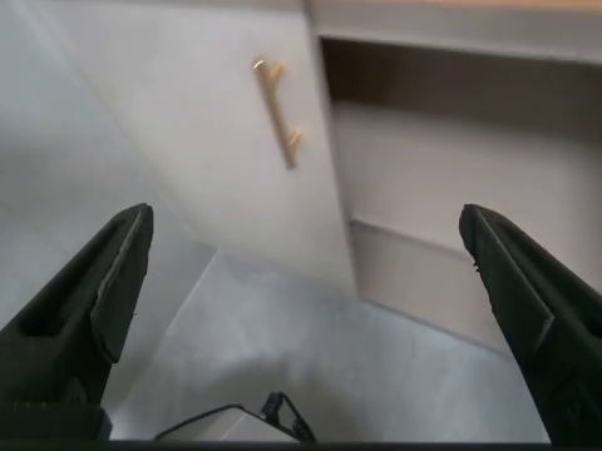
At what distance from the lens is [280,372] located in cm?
91.3

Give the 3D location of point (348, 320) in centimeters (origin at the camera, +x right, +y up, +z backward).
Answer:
(10.5, -21.7, -94.0)

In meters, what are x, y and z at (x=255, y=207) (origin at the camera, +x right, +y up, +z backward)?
(-0.080, 0.031, -0.694)

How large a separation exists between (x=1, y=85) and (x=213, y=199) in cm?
35.5

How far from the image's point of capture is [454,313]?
30.53 inches

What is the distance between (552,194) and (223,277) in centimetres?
75.0

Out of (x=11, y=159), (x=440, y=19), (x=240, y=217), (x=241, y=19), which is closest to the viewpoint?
(x=440, y=19)

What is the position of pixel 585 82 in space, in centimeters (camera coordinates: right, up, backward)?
(46.1, 23.4, -68.2)

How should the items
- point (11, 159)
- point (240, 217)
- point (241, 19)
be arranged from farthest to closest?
point (240, 217) → point (11, 159) → point (241, 19)

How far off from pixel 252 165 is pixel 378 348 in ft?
1.742

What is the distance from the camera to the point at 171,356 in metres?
0.983

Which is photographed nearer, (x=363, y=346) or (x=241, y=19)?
(x=241, y=19)

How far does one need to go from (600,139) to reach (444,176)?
0.225 m

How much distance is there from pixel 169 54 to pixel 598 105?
25.13 inches

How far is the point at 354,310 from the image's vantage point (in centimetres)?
94.9

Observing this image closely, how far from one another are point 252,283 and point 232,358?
188 millimetres

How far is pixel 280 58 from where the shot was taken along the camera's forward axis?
38.3 centimetres

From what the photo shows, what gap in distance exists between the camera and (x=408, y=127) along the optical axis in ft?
2.274

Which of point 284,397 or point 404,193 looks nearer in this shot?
point 404,193

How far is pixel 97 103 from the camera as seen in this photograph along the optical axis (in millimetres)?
638

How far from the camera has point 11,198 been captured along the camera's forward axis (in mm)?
577

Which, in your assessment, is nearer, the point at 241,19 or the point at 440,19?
the point at 440,19

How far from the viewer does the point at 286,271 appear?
34.93 inches
